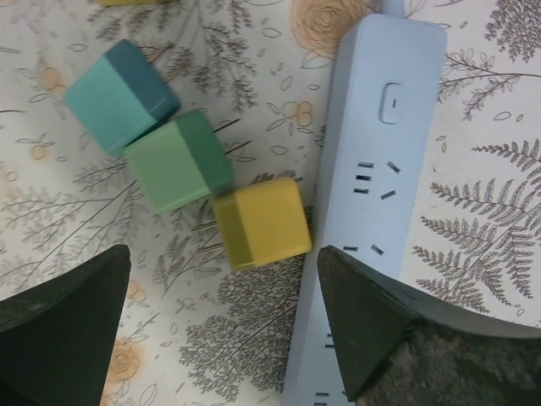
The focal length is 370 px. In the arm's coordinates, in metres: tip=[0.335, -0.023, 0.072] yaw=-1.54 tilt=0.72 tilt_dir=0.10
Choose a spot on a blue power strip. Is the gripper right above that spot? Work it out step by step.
Blue power strip: at (388, 66)
Spot straight below the gripper: (228, 231)
Error right in the picture ≈ 0.074 m
Error up in the picture ≈ 0.079 m
Picture right, in the arm's axes = (cos(yaw), sin(yaw)) = (cos(-1.54), sin(-1.54)) = (0.031, -1.000)
Picture up, in the arm's axes = (-sin(yaw), cos(yaw)) = (1.000, 0.031)
Move = error right × picture right + error up × picture up = 0.074 × (0.031, -1.000) + 0.079 × (1.000, 0.031) = (0.081, -0.072) m
New position = tip + move = (0.335, -0.023) + (0.081, -0.072) = (0.416, -0.095) m
Length of the move = √(0.081² + (-0.072)²) = 0.108 m
Lined up (within 0.02 m)? 0.108 ≥ 0.02, so no
